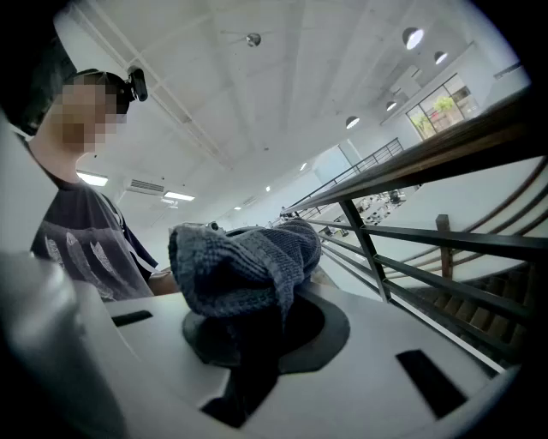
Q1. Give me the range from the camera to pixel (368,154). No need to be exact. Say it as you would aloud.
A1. Four hundred ninety-five centimetres

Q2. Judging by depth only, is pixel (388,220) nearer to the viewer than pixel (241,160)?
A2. Yes

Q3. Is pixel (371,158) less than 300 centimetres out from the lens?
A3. No

